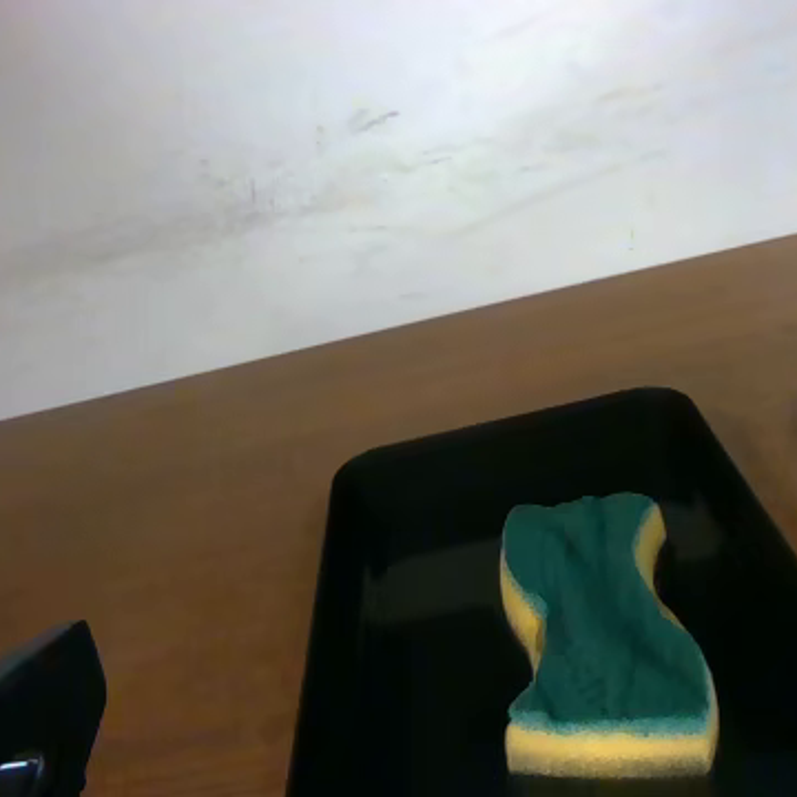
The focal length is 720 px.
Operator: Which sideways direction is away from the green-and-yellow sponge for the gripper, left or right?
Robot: left
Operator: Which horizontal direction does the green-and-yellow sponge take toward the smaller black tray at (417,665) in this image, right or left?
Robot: left
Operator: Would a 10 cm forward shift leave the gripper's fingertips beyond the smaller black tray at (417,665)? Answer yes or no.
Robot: No.
